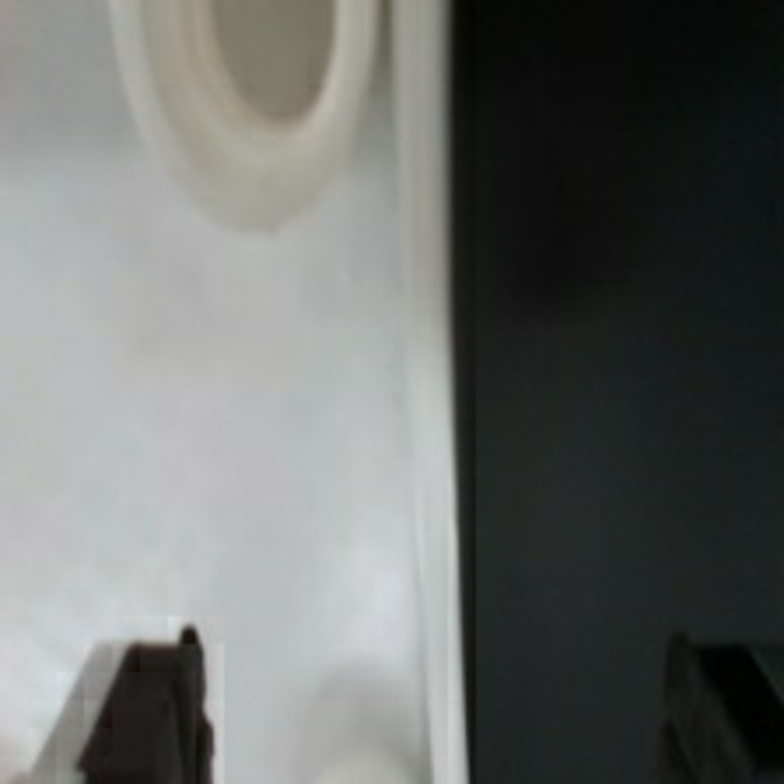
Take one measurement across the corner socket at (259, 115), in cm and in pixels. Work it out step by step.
Actual span ≈ 4.4 cm
Edges: (134, 115), (362, 115)
Apparent span = 362 − 134 = 228 px
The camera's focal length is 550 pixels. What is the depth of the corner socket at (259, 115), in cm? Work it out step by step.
Distance = focal length × actual span / apparent span = 550 × 4.4 / 228 = 10.6 cm
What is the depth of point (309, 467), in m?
0.131
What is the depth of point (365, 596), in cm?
14.0
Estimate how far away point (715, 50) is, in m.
0.116
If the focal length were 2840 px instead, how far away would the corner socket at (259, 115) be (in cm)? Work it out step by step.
Distance = focal length × actual span / apparent span = 2840 × 4.4 / 228 = 54.8 cm
